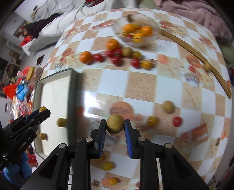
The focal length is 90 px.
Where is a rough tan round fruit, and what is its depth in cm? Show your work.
Position in the image: (114, 126)
Opposite edges: (115, 114), (115, 134)
Span in pixels = 134 - 114 = 20 px
Physical span ≈ 2.6 cm
Distance from the camera = focal length × physical span / span in pixels = 90 × 2.6 / 20 = 11.7 cm
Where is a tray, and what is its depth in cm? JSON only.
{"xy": [73, 87], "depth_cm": 21.2}
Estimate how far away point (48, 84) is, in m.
0.27
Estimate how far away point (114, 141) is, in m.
0.18
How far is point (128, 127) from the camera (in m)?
0.10
